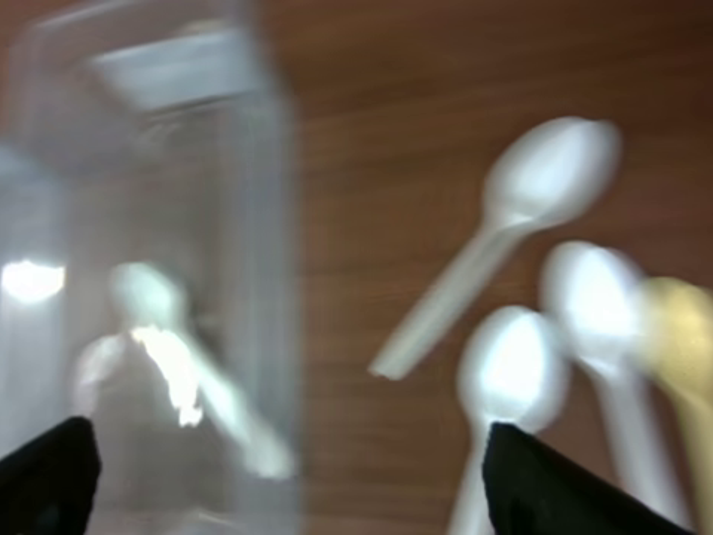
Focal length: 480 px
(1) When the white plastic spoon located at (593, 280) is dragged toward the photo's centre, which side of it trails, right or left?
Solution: Right
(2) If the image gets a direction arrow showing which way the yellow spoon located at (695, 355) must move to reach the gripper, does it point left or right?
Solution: Left
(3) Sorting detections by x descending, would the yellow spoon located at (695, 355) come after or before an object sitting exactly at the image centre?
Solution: Before
